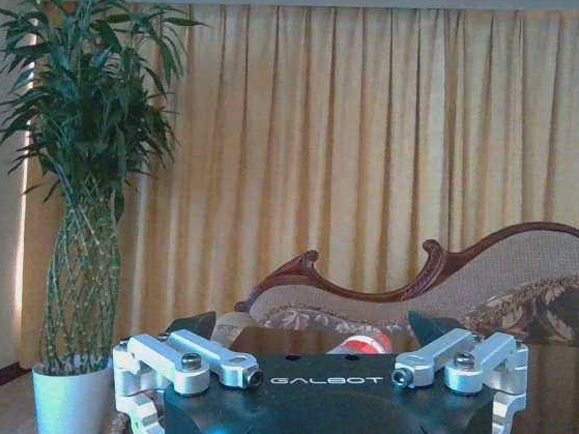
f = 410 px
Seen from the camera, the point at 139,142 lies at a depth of 2.093 m.
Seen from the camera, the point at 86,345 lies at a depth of 1.918 m.
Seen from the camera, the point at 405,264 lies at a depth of 2.355 m.
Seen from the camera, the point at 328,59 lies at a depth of 2.458 m.
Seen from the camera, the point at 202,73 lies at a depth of 2.503 m.
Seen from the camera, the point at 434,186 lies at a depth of 2.337 m.
